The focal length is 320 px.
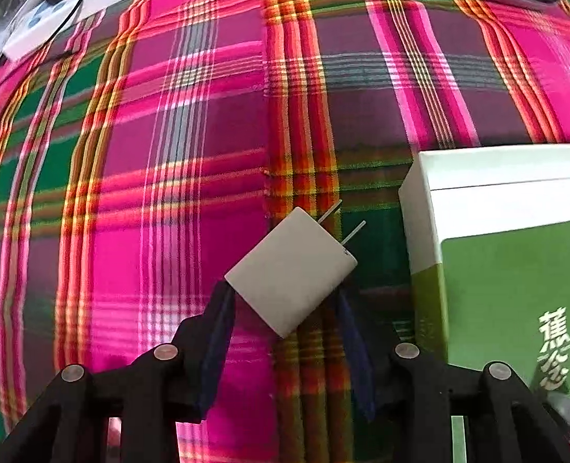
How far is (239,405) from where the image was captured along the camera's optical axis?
0.121 meters

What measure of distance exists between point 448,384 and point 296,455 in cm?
7.9

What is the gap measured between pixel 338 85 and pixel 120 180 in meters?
0.129

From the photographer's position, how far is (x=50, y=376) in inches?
5.32

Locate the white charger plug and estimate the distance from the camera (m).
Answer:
(292, 277), 0.118 m

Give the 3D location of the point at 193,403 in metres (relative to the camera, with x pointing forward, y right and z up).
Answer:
(0.067, -0.022, -0.042)

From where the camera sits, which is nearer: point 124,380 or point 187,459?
point 124,380

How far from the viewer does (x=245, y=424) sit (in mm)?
119

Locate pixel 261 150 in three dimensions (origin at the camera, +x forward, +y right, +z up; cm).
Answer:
(14.9, -1.1, 3.9)

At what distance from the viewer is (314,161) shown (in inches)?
5.68

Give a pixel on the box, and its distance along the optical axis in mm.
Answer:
[518, 277], 114 mm

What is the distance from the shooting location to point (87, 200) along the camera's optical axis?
0.159 metres

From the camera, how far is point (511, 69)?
0.143 m

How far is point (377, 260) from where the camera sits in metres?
0.129

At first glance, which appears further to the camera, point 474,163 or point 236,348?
point 236,348

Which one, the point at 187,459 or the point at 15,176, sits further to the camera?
the point at 15,176

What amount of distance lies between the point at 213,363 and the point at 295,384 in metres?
0.051

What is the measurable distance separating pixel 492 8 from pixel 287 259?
238 millimetres

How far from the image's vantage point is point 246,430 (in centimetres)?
11.8
